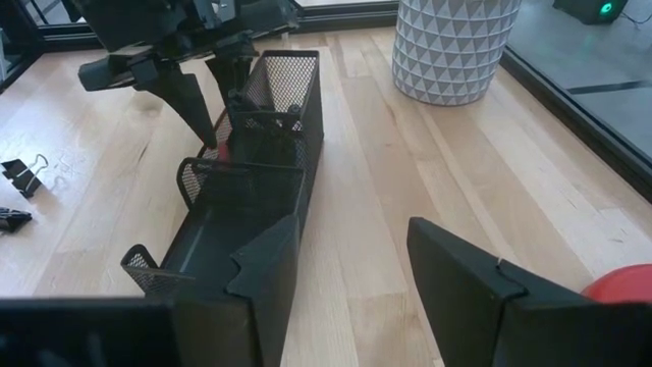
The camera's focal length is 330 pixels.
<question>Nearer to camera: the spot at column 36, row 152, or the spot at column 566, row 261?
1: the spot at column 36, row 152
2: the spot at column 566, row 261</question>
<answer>2: the spot at column 566, row 261</answer>
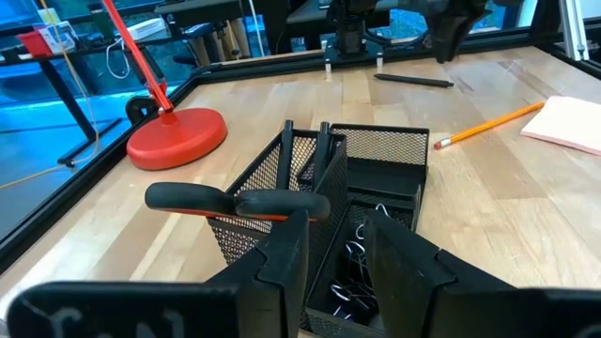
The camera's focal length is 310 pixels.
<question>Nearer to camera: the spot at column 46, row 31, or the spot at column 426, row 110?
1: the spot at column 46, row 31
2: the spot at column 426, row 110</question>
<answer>2: the spot at column 426, row 110</answer>
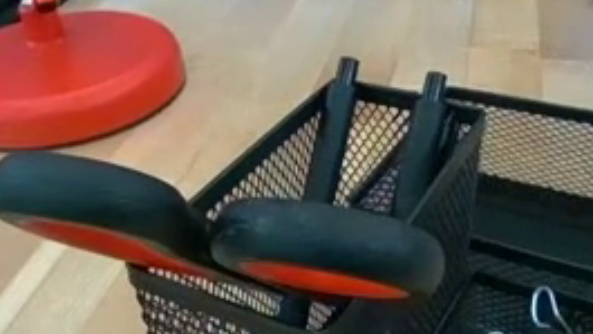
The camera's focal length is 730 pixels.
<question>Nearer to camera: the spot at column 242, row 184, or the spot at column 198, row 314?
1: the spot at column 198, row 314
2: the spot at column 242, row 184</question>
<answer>1: the spot at column 198, row 314</answer>
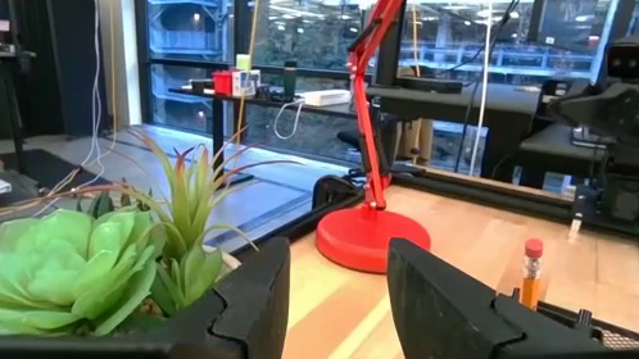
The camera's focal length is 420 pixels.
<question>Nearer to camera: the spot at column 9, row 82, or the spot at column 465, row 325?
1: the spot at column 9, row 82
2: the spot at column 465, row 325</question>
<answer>2: the spot at column 465, row 325</answer>
